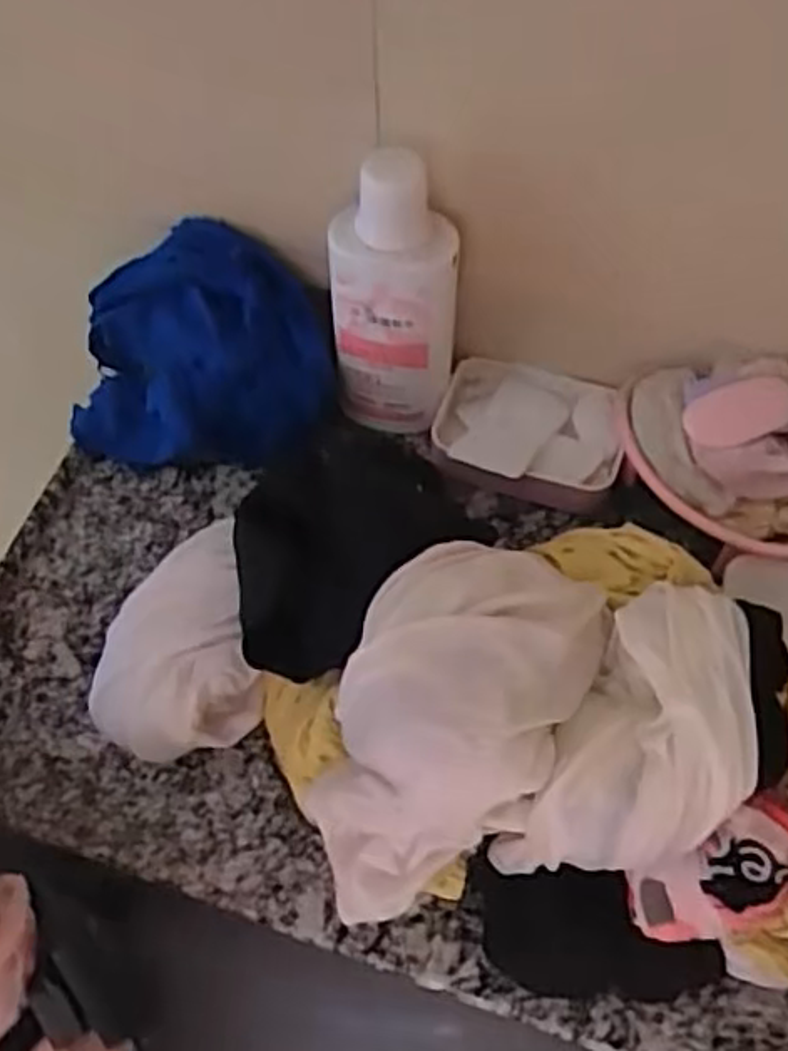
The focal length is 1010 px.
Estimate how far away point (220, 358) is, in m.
0.641
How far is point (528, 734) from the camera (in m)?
0.438
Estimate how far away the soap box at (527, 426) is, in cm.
69.5
